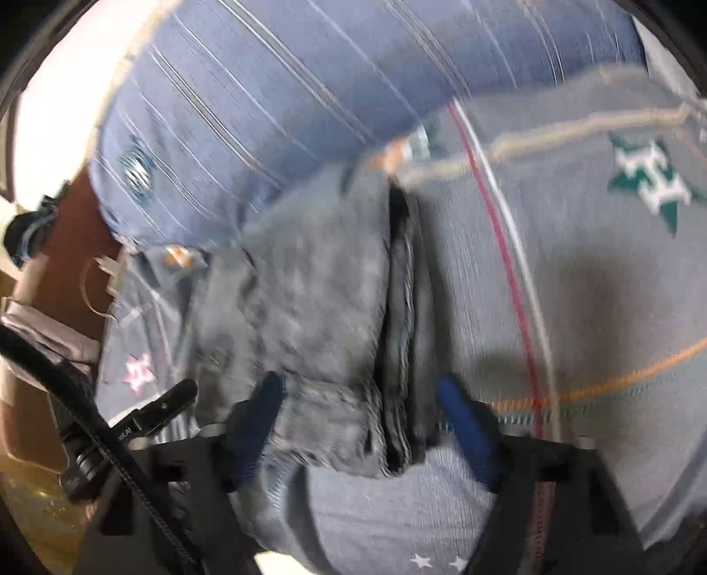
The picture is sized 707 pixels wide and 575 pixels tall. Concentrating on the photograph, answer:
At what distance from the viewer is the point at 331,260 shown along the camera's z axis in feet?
0.57

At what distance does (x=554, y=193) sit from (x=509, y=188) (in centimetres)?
3.6

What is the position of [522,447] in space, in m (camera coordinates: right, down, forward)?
(0.050, 0.044, 0.064)

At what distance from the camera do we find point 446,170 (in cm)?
21.1

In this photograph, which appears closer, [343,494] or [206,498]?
[206,498]

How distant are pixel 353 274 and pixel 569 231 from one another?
0.15 meters

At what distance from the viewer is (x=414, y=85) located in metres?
0.26

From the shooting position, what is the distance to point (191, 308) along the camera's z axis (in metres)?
0.46

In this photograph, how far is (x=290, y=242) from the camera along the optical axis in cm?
19.1

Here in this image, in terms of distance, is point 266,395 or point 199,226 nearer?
point 266,395

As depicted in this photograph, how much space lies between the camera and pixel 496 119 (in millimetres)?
200

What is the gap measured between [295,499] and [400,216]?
0.772 feet

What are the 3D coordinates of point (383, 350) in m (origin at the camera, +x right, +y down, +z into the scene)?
(0.013, 0.025, 0.144)

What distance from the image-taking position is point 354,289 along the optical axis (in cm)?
16.6

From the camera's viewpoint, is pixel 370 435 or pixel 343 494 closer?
pixel 370 435

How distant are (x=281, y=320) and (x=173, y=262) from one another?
48.4cm

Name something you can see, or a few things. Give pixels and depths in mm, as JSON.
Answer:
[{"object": "pants", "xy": [318, 301], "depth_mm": 172}]

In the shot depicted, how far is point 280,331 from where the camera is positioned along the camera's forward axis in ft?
0.59
